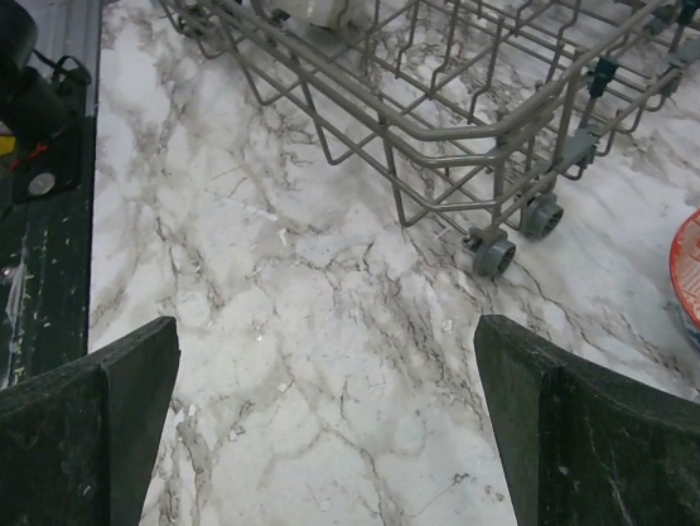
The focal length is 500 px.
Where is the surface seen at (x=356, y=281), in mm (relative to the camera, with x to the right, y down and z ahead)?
(5, 14, 381)

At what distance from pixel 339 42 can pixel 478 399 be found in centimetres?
39.6

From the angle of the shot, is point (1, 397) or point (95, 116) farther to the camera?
point (95, 116)

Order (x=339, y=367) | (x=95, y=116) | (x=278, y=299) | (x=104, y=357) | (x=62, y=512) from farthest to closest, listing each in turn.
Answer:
(x=95, y=116), (x=278, y=299), (x=339, y=367), (x=104, y=357), (x=62, y=512)

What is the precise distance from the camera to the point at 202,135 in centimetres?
50.4

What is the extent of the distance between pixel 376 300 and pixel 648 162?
0.241 m

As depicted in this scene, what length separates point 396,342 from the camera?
35.0 centimetres

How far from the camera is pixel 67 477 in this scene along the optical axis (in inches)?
3.46

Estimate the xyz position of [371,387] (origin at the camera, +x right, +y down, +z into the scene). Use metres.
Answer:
(0.015, 0.085, 0.337)

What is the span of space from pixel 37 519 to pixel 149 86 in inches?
22.59

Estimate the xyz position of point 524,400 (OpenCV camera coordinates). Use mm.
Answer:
(39, 31, 111)

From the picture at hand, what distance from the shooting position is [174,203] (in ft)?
1.515

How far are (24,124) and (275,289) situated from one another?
339 mm

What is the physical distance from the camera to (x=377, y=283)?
14.84 inches

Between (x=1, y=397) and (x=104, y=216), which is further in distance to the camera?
(x=104, y=216)

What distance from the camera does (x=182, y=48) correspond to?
593mm

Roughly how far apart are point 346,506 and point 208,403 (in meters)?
0.121

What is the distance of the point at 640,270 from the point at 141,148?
468 millimetres

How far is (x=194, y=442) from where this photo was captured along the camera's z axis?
1.118ft

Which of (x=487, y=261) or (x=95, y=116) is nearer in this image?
(x=487, y=261)

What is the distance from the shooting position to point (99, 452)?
99 millimetres

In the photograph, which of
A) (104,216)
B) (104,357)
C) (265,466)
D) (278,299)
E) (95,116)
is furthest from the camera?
(95,116)

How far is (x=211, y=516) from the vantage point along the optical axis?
314mm
